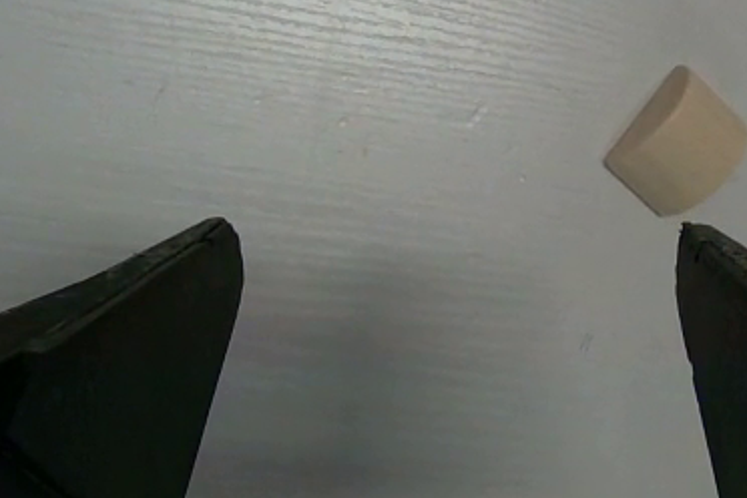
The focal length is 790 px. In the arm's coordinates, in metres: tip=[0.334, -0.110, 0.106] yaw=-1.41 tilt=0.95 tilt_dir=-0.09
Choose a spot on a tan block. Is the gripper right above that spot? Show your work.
Tan block: pixel (677, 141)
Going straight down, the gripper lands at: (362, 211)
Gap right in the image ≈ 0.095 m
Gap up in the image ≈ 0.022 m
Image right, in the arm's axes = (cos(yaw), sin(yaw)) = (cos(-1.41), sin(-1.41)) = (0.160, -0.987)
Image up, in the arm's axes = (-sin(yaw), cos(yaw)) = (0.987, 0.160)
Move = gap right · image right + gap up · image up = 0.095 · (0.160, -0.987) + 0.022 · (0.987, 0.160) = (0.037, -0.090) m
Goal = tip + move = (0.334, -0.110) + (0.037, -0.090) = (0.371, -0.200) m
Length of the move = √(0.037² + (-0.090)²) = 0.097 m
Lined up (within 0.02 m)? 0.097 ≥ 0.02, so no
